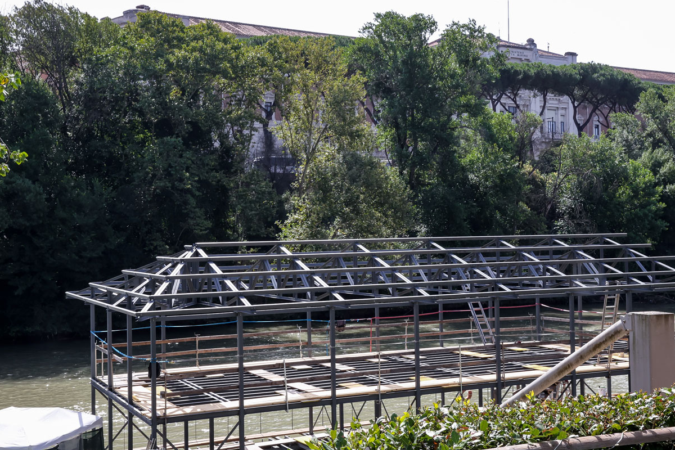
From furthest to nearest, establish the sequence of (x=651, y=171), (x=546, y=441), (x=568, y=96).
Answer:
(x=568, y=96), (x=651, y=171), (x=546, y=441)

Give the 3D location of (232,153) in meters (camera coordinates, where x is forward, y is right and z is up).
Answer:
(40.59, -5.39, 3.69)

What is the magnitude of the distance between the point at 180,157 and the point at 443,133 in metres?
14.5

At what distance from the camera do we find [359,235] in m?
36.3

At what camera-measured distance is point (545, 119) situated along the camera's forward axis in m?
66.6

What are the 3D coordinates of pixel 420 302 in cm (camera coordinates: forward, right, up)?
(1468, 156, -146)

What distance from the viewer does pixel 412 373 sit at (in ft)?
52.7

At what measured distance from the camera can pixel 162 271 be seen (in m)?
15.7

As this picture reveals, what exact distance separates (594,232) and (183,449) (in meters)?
34.8

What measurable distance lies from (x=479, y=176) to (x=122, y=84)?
19.7 meters

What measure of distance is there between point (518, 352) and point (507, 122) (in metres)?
30.4

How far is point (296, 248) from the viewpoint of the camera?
33941 millimetres

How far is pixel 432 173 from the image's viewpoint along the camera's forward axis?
145ft

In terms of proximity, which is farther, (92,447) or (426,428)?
(92,447)

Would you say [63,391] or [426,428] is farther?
[63,391]

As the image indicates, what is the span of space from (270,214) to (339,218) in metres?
4.67

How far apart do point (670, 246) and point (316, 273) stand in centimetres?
4195

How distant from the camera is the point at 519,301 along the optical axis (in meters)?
41.9

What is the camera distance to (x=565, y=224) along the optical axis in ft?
153

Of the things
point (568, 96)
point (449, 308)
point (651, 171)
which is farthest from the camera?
point (568, 96)

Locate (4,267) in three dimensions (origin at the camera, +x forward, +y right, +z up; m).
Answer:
(34.55, -14.41, -1.84)

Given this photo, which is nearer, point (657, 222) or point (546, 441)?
point (546, 441)

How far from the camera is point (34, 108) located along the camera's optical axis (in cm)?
3558
